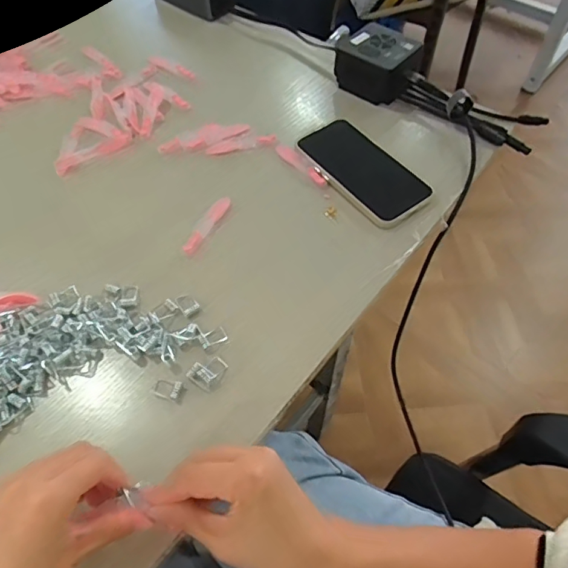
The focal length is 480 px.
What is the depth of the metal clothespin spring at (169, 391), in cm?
37.3
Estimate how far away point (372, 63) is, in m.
0.537
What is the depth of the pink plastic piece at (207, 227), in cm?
46.4
